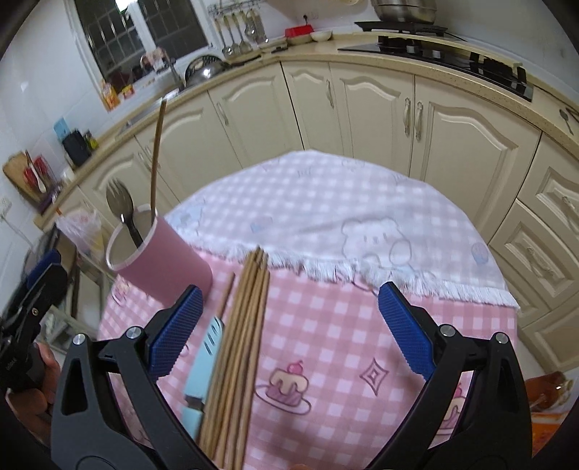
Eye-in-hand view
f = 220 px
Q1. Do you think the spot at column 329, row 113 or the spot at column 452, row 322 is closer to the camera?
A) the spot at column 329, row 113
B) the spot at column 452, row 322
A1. B

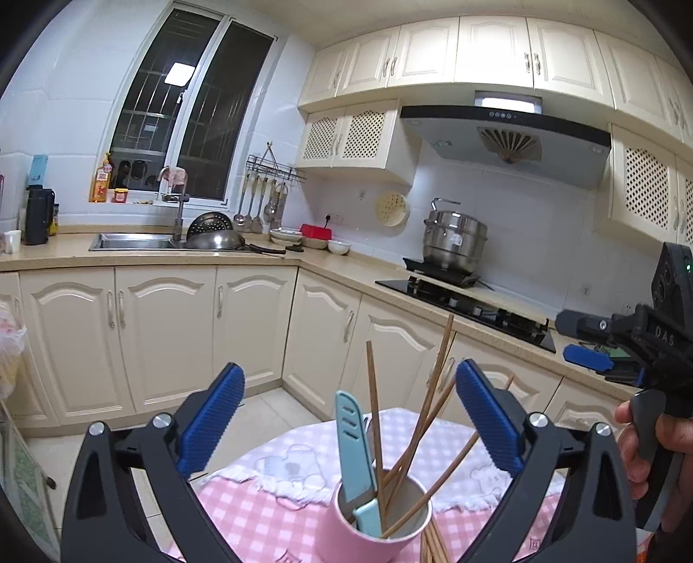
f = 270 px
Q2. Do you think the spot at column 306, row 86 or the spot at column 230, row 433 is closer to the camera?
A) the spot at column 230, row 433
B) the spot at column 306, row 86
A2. A

